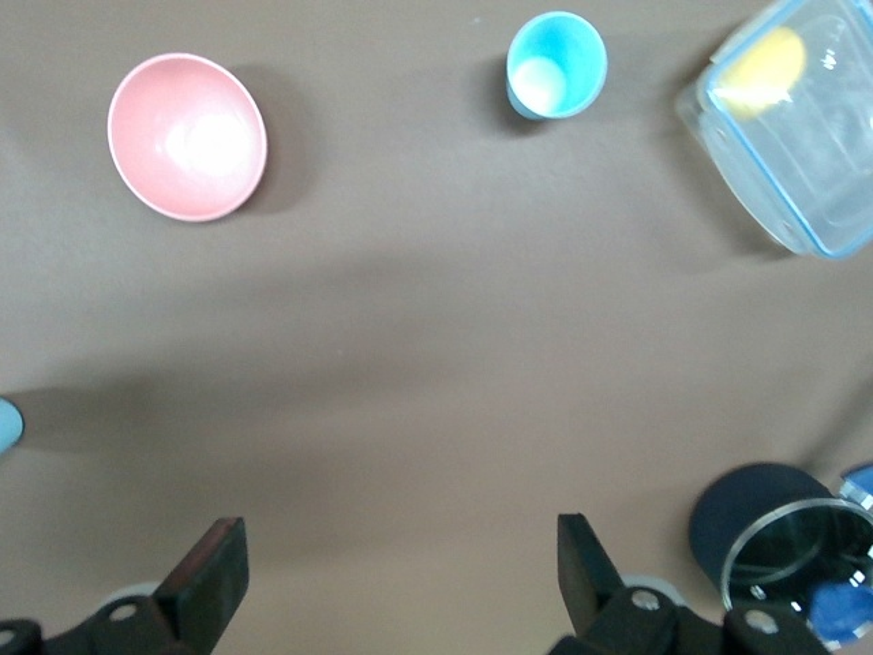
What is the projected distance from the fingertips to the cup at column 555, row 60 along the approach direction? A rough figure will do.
0.34 metres
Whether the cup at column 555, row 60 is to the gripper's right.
yes
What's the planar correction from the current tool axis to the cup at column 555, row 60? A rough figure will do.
right 0.12 metres, then up 0.26 metres
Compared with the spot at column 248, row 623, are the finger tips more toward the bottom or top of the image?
top
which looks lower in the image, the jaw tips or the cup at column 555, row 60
the jaw tips
